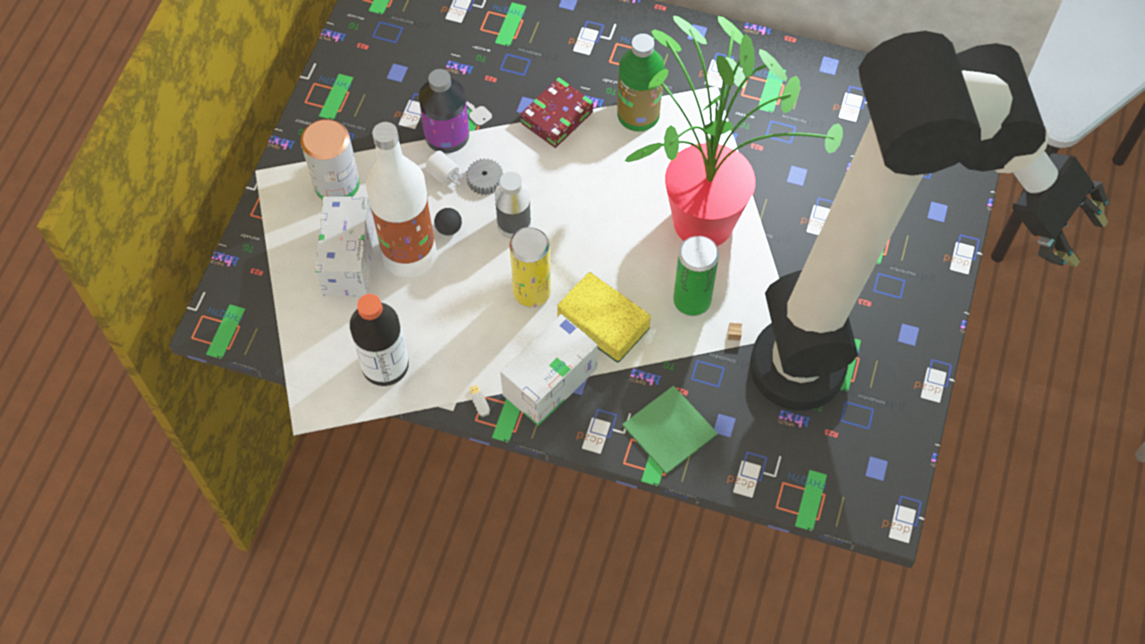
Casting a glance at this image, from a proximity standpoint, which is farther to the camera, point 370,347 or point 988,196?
point 988,196

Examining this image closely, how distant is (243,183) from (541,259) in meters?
0.63

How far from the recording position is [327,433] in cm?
297.9

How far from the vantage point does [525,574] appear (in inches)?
111.98

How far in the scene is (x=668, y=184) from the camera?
203.1 cm

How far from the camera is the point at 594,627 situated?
2797mm

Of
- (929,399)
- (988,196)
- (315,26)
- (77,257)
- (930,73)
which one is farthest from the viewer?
(315,26)

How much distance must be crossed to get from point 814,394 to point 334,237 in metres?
0.68

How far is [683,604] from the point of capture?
2817 mm

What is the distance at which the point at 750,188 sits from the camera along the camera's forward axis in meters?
2.03

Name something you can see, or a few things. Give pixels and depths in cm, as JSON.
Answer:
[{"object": "can", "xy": [330, 159], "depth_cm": 204.6}]

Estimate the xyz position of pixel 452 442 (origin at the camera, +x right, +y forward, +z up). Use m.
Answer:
(-0.238, 2.969, -0.238)

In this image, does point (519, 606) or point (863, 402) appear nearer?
point (863, 402)

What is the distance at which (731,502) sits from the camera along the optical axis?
194.0 centimetres

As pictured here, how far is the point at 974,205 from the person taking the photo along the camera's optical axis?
2144 millimetres

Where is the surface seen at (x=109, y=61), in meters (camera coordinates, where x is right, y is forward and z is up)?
(-1.048, 3.400, 0.591)

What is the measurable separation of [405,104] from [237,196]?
1.059 feet

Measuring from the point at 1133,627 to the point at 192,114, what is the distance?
192.3cm
